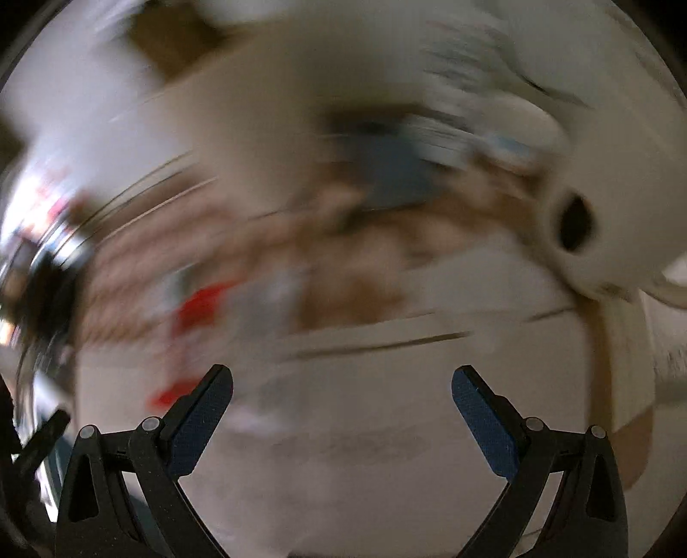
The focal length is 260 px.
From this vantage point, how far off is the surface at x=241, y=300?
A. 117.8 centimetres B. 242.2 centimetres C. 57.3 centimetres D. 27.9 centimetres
D. 27.9 centimetres
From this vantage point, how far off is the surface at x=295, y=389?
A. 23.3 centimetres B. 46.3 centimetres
A. 23.3 centimetres
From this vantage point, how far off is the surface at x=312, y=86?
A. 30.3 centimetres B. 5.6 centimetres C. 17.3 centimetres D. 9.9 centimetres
A. 30.3 centimetres
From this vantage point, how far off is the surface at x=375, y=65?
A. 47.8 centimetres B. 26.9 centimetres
B. 26.9 centimetres
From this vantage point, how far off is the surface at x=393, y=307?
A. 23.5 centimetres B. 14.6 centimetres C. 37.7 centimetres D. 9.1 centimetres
A. 23.5 centimetres
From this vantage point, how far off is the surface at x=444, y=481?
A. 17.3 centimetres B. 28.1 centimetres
A. 17.3 centimetres
